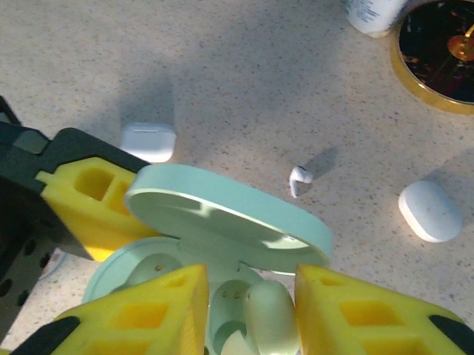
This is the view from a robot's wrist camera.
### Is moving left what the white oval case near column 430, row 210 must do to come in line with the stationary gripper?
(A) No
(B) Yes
(B)

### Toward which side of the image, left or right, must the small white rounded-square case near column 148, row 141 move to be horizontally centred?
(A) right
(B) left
(A)

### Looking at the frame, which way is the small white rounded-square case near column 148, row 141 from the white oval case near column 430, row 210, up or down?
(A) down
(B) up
(B)

